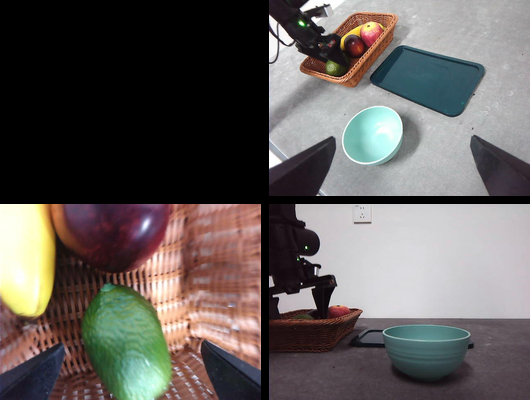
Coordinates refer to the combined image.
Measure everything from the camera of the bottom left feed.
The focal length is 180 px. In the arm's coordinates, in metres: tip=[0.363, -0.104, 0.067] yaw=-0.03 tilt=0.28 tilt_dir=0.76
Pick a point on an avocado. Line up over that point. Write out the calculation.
Avocado: pixel (127, 345)
Spot straight below the gripper: (135, 346)
Error right in the image ≈ -0.007 m
Error up in the image ≈ 0.009 m
Image right, in the arm's axes = (cos(yaw), sin(yaw)) = (cos(-0.03), sin(-0.03)) = (1.000, -0.030)
Image up, in the arm's axes = (-sin(yaw), cos(yaw)) = (0.030, 1.000)
Move = error right * image right + error up * image up = -0.007 * (1.000, -0.030) + 0.009 * (0.030, 1.000) = (-0.007, 0.009) m
New position = tip + move = (0.363, -0.104) + (-0.007, 0.009) = (0.356, -0.095) m
Distance to move = sqrt((-0.007)^2 + 0.009^2) = 0.011 m
Lined up to begin with (within 0.02 m)? 0.011 < 0.02, so yes
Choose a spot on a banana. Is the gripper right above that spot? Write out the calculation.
Banana: pixel (26, 257)
Spot straight below the gripper: (135, 346)
Error right in the image ≈ -0.060 m
Error up in the image ≈ 0.057 m
Image right, in the arm's axes = (cos(yaw), sin(yaw)) = (cos(-0.03), sin(-0.03)) = (1.000, -0.030)
Image up, in the arm's axes = (-sin(yaw), cos(yaw)) = (0.030, 1.000)
Move = error right * image right + error up * image up = -0.060 * (1.000, -0.030) + 0.057 * (0.030, 1.000) = (-0.058, 0.059) m
New position = tip + move = (0.363, -0.104) + (-0.058, 0.059) = (0.305, -0.045) m
Distance to move = sqrt((-0.058)^2 + 0.059^2) = 0.083 m
Lined up (within 0.02 m)? 0.083 >= 0.02, so no
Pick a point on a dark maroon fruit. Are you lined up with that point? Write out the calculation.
Dark maroon fruit: pixel (112, 232)
Spot straight below the gripper: (135, 346)
Error right in the image ≈ -0.014 m
Error up in the image ≈ 0.069 m
Image right, in the arm's axes = (cos(yaw), sin(yaw)) = (cos(-0.03), sin(-0.03)) = (1.000, -0.030)
Image up, in the arm's axes = (-sin(yaw), cos(yaw)) = (0.030, 1.000)
Move = error right * image right + error up * image up = -0.014 * (1.000, -0.030) + 0.069 * (0.030, 1.000) = (-0.012, 0.069) m
New position = tip + move = (0.363, -0.104) + (-0.012, 0.069) = (0.351, -0.035) m
Distance to move = sqrt((-0.012)^2 + 0.069^2) = 0.070 m
Lined up (within 0.02 m)? 0.070 >= 0.02, so no
